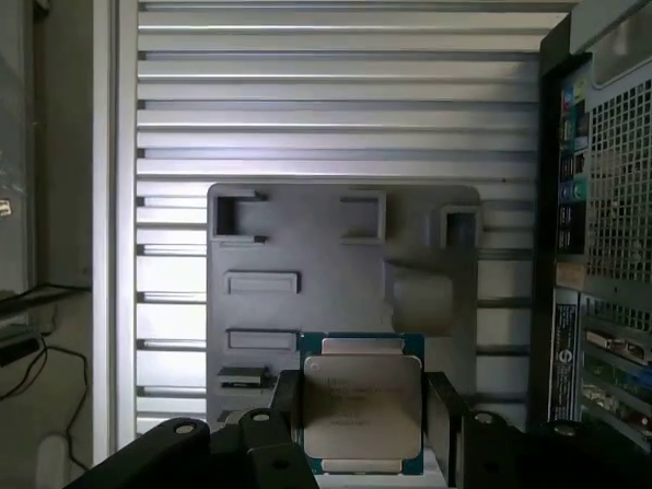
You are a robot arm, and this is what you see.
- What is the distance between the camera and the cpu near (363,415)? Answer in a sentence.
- The cpu near (363,415) sits about 14 cm away.
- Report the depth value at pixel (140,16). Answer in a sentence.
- It's roughly 35 cm from the lens.
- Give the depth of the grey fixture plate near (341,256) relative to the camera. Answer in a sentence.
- That's 34 cm.
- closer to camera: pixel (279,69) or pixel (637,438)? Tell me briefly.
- Looks like pixel (637,438).
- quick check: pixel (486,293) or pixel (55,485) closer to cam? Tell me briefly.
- Going with pixel (486,293).
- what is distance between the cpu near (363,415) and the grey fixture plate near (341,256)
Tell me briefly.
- About 21 cm apart.
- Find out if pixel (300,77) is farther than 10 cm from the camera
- yes
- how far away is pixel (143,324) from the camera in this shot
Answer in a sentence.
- The depth is 36 cm.
